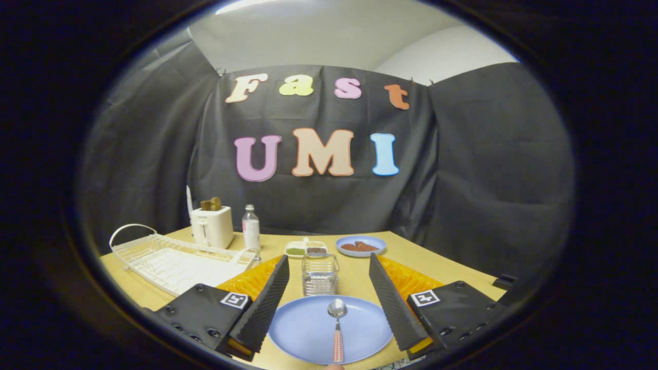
camera range to pixel (267, 127) - 91.1 cm.
viewer distance to pixel (264, 72) - 89.6 cm.
measured depth of pixel (318, 303) - 25.6 cm.
distance camera to pixel (241, 90) - 87.2 cm.
range to pixel (402, 220) - 97.2 cm.
depth reading for pixel (429, 164) - 98.9 cm.
line length pixel (241, 90) to pixel (402, 220) - 147.9 cm.
depth to pixel (408, 273) - 9.2 cm.
